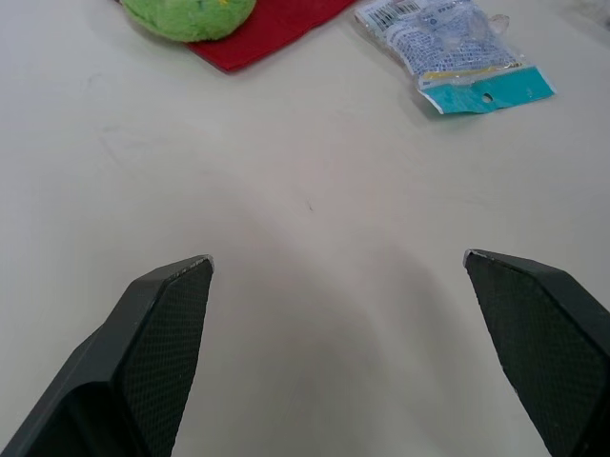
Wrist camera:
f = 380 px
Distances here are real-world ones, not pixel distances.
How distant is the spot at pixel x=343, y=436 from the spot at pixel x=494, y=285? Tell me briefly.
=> Looks like 54 mm.
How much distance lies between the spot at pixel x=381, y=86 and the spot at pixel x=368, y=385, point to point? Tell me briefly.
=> 136 mm
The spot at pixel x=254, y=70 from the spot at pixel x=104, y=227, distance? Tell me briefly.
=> roughly 100 mm
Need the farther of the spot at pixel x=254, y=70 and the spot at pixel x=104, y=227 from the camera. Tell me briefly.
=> The spot at pixel x=254, y=70, I'd say.
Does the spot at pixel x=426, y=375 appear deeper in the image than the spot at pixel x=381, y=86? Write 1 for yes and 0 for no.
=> 0
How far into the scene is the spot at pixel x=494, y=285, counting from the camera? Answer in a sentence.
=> I'd estimate 87 mm.
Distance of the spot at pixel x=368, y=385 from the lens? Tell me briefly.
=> Around 105 mm.
